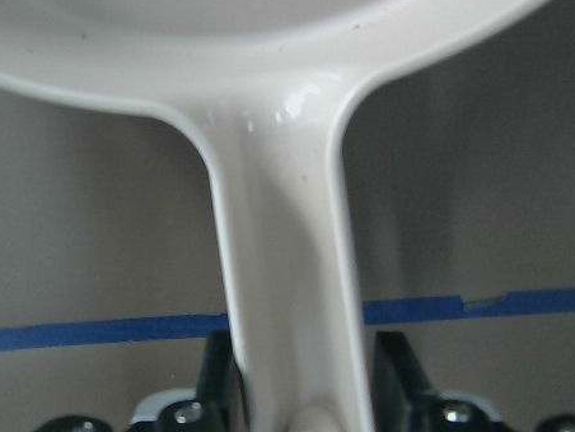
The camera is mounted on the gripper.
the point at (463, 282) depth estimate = 8.3 inches
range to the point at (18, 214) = 7.9 inches
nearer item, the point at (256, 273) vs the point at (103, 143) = the point at (256, 273)
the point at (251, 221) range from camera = 6.0 inches
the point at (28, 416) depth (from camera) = 8.6 inches
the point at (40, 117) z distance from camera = 7.5 inches
